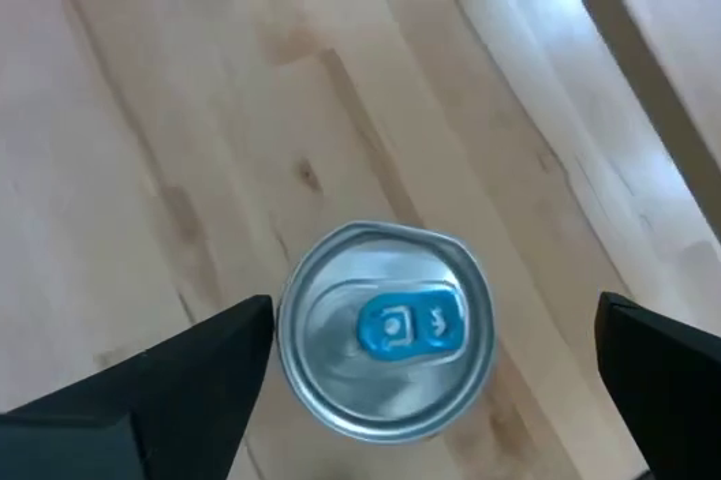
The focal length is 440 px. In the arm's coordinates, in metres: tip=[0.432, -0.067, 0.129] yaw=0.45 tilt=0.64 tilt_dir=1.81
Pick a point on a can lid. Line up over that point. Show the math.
Can lid: at (383, 332)
Spot straight below the gripper: (435, 319)
Error right in the image ≈ -0.014 m
Error up in the image ≈ -0.003 m
Image right, in the arm's axes = (cos(yaw), sin(yaw)) = (cos(0.45), sin(0.45)) = (0.900, 0.435)
Image up, in the arm's axes = (-sin(yaw), cos(yaw)) = (-0.435, 0.900)
Move = error right · image right + error up · image up = -0.014 · (0.900, 0.435) + (-0.003) · (-0.435, 0.900) = (-0.011, -0.009) m
Goal = tip + move = (0.432, -0.067) + (-0.011, -0.009) = (0.421, -0.076) m
Distance to move = √((-0.011)² + (-0.009)²) = 0.014 m
Lined up before the move (within 0.02 m)? 0.014 < 0.02, so yes
